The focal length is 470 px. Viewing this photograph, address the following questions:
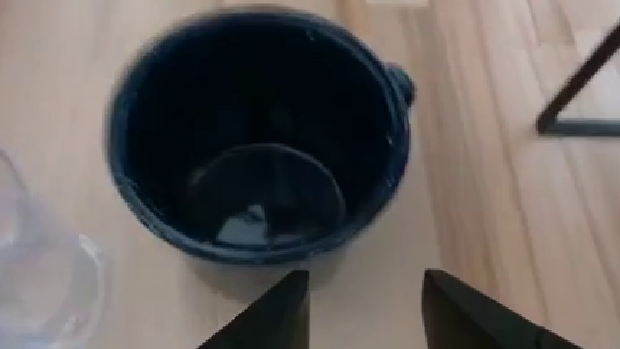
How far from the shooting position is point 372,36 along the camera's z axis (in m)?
0.301

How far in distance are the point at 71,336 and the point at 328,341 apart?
0.380ft

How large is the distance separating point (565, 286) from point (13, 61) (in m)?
0.326

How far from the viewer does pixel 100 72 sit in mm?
274

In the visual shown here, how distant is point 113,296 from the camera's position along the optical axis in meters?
0.218

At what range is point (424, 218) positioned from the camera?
0.247 metres

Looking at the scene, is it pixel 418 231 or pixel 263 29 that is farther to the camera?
pixel 418 231

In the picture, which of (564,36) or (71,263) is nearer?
(71,263)

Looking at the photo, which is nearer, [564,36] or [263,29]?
[263,29]

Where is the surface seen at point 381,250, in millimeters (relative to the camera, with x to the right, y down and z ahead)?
(37, 39, 237)

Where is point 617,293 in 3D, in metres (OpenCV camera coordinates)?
(0.162, 0.063, 0.235)

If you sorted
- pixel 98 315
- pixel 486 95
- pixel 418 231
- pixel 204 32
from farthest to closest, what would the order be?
1. pixel 486 95
2. pixel 418 231
3. pixel 98 315
4. pixel 204 32

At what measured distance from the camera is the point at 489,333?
0.237ft

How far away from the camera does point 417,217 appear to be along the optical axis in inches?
9.71

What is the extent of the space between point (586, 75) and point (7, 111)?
302mm

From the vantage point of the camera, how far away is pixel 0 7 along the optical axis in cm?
29.1

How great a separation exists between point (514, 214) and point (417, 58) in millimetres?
113

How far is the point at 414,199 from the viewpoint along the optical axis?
251mm

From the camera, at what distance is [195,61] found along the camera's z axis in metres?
0.182

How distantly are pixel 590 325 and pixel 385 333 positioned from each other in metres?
0.107

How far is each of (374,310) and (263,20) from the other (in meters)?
0.139

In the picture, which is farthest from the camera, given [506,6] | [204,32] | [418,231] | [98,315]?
[506,6]

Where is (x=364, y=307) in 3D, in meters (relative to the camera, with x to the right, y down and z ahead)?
(0.026, 0.065, 0.223)
